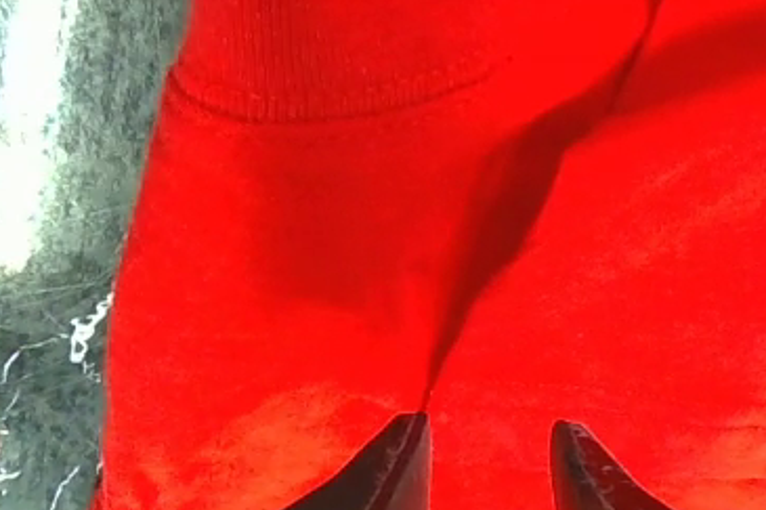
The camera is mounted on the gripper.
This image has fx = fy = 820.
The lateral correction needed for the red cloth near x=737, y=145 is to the right.
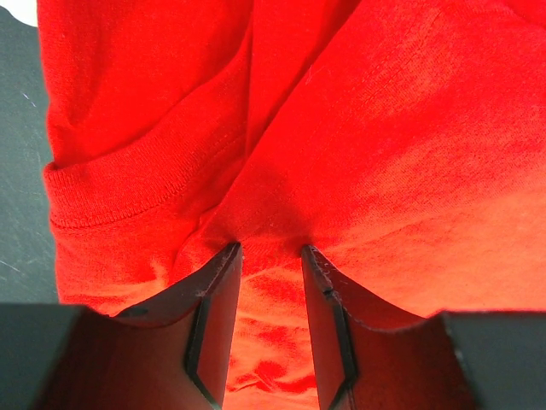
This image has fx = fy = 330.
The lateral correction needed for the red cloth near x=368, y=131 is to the right.
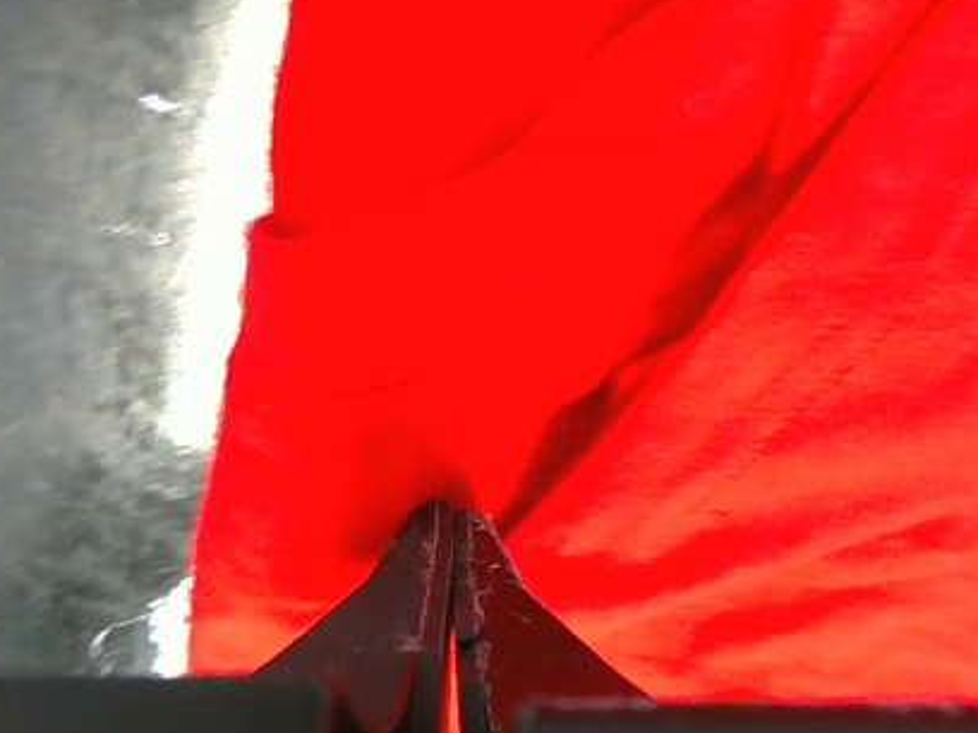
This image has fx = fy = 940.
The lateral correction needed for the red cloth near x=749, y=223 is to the right.
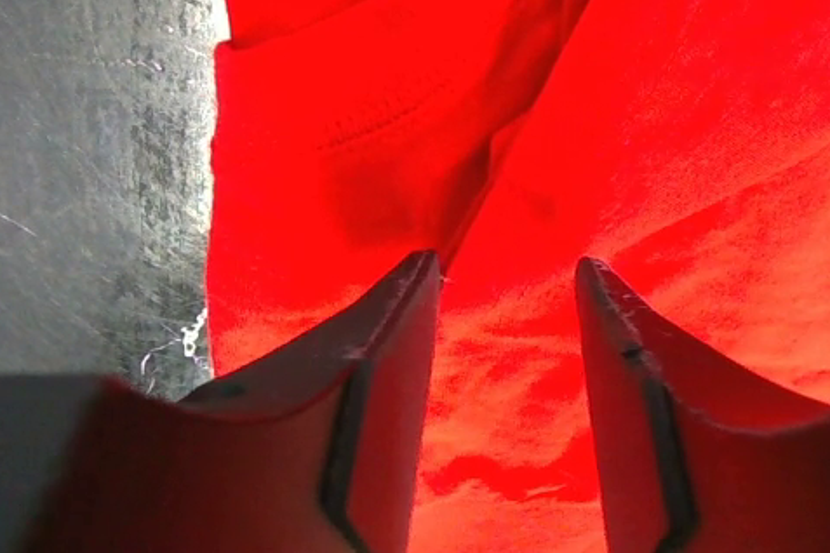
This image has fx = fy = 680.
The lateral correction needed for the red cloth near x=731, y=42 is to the right.
